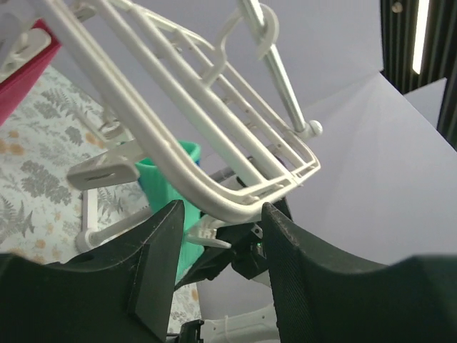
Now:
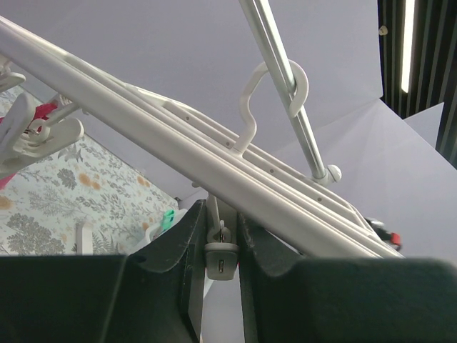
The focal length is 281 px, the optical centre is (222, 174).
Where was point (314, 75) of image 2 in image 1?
[313, 45]
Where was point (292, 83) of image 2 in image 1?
[261, 24]
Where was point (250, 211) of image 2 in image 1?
moved
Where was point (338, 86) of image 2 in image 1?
[337, 57]
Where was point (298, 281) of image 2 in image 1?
on the gripper
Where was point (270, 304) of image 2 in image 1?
on the gripper
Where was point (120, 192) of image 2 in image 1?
hidden
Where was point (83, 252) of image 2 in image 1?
[88, 200]
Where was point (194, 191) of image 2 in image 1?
hidden
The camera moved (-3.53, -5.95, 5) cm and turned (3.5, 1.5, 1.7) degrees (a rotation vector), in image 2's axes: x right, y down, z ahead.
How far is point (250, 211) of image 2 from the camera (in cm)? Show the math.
In image 1: it moved, so can't triangulate
Depth by eye ~ 11.9 cm
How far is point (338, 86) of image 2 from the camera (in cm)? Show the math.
In image 1: (337, 57)
Lens distortion: small
With the camera's turn undone = (337, 57) rotated by (-3.5, -1.5, -1.7) degrees = (323, 75)
Parallax in x = 323 - 338 = -15 px
Pixels from centre = 323 - 222 = 101 px
Depth = (focal length * move right - pixels from centre * move ahead) / parallax = (281 * (-3.53) - 101 * 5) / (-15) = (-991.93 - 505) / (-15) = -1496.93 / (-15) = 99.8 cm
